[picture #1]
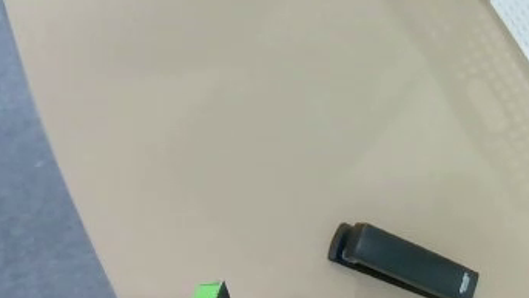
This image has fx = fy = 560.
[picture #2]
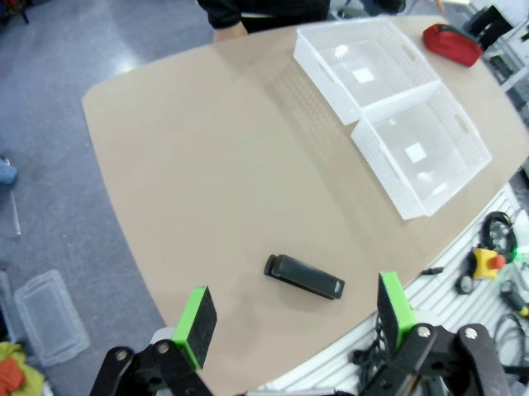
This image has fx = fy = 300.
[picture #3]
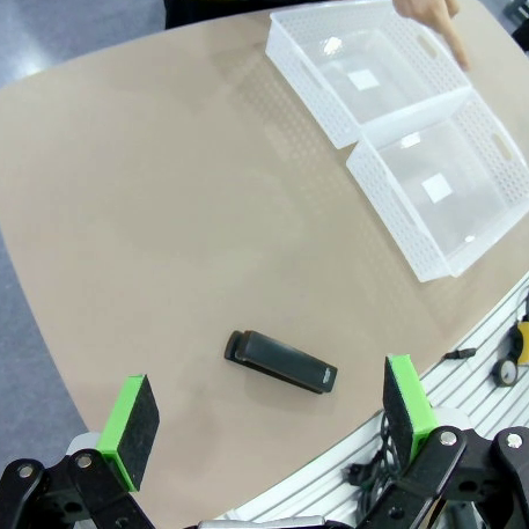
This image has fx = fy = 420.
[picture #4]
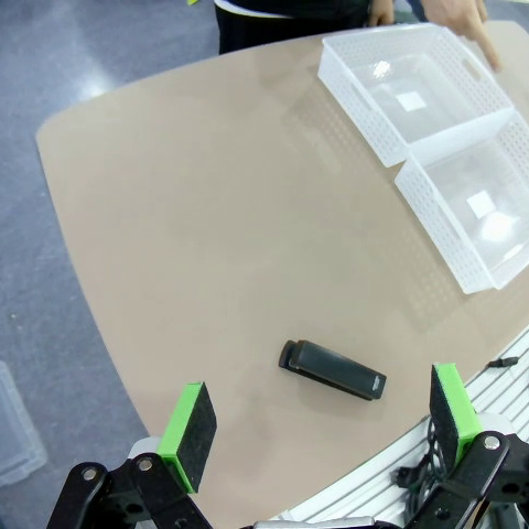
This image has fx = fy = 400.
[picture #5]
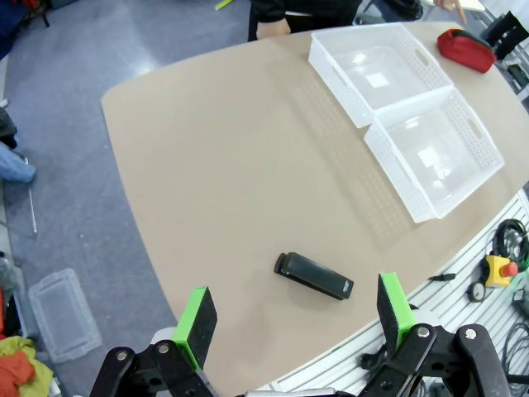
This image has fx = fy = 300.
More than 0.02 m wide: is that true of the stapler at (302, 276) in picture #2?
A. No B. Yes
B
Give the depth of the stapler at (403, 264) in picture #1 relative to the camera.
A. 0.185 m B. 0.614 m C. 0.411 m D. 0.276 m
C
